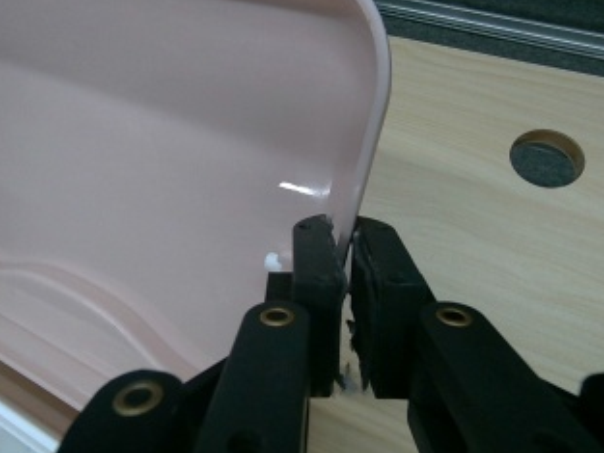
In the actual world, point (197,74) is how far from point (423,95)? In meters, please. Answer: I'd say 0.237 m.
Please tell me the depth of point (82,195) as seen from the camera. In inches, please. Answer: The depth is 6.9 in.
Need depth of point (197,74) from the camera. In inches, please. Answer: Roughly 6.0 in from the viewpoint.
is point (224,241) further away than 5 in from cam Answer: yes
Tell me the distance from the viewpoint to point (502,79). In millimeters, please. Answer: The camera is 332 mm from point (502,79).
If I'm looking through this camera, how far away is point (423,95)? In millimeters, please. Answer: Approximately 339 mm.
